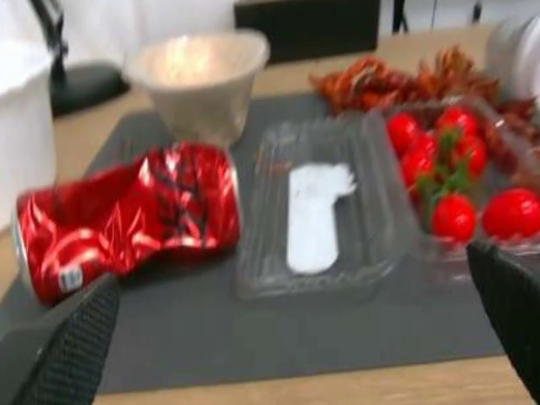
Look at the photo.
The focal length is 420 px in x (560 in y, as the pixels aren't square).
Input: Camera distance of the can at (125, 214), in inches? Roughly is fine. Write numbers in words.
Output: eleven inches
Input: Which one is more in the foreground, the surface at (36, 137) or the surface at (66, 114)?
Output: the surface at (36, 137)
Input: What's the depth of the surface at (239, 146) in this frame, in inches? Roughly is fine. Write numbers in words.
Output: seventeen inches
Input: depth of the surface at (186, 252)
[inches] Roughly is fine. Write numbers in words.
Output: eleven inches
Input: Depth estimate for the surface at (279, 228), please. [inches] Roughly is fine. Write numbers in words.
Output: twelve inches
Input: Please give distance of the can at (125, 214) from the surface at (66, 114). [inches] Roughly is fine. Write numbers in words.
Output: fifteen inches
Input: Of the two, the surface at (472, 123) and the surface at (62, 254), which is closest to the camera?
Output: the surface at (62, 254)
